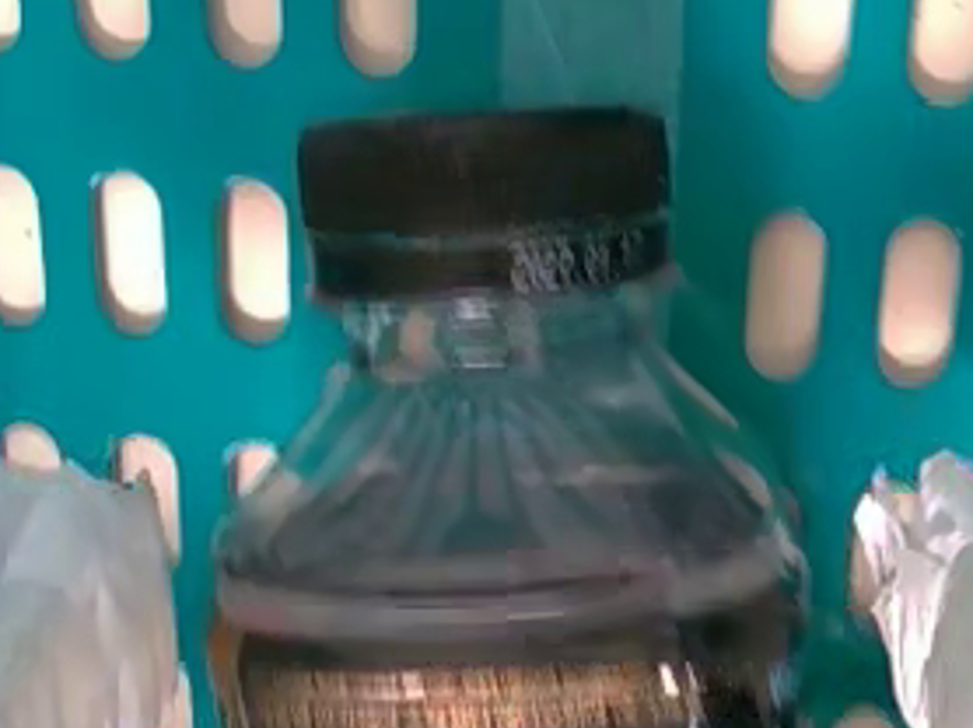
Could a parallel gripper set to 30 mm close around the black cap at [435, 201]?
Yes.
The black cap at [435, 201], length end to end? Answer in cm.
3.7 cm or so.
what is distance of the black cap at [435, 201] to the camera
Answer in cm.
The camera is 13.0 cm from the black cap at [435, 201].
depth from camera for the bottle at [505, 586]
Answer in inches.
I'd estimate 5.0 in.
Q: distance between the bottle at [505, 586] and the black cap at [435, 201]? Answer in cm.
It's about 3.7 cm.
